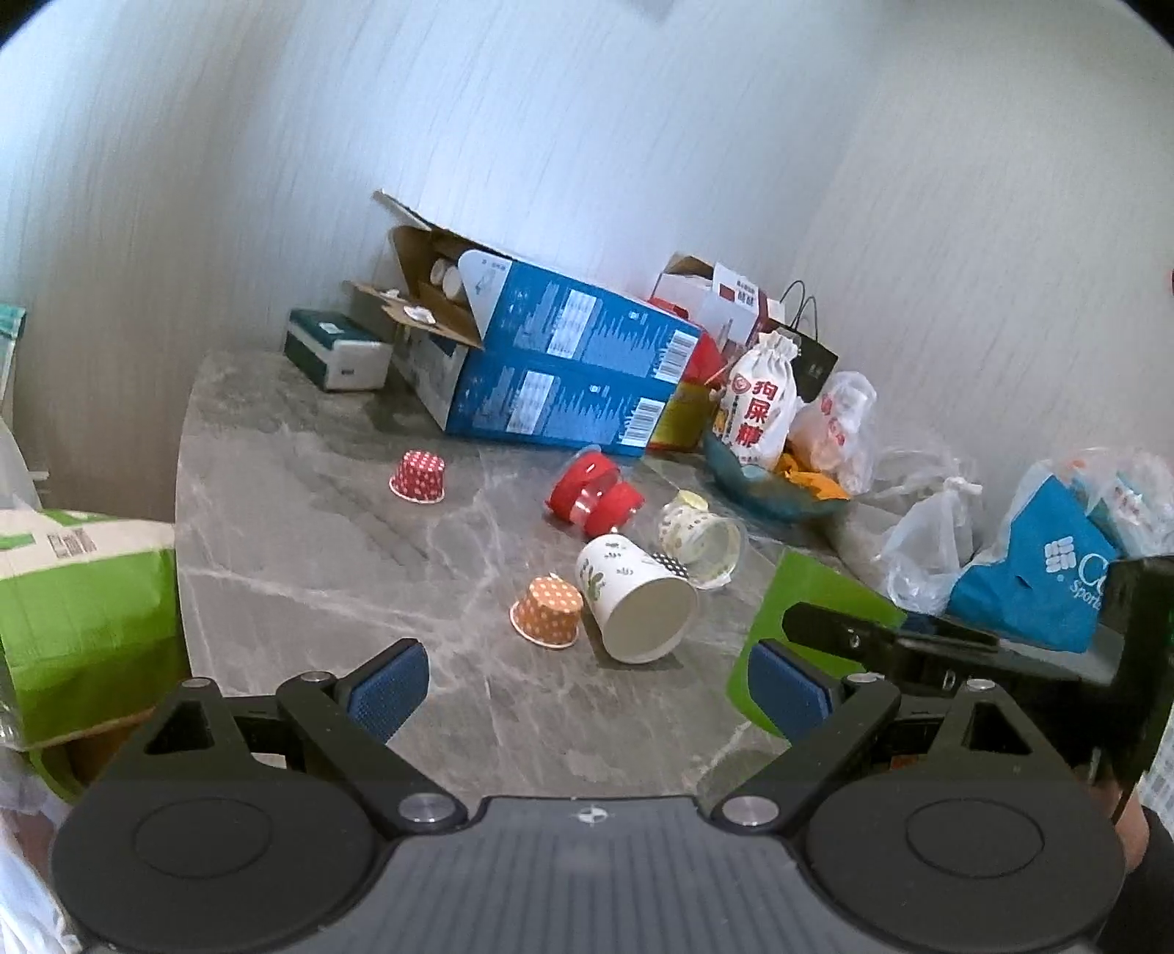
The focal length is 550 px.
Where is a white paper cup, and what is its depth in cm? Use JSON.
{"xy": [642, 607], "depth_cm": 35.0}
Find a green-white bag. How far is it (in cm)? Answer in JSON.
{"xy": [124, 624], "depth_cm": 30.2}
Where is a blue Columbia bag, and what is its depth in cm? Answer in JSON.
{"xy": [1033, 588], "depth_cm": 55.9}
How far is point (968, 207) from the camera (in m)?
0.799
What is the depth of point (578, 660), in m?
0.353
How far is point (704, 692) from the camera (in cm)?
37.1
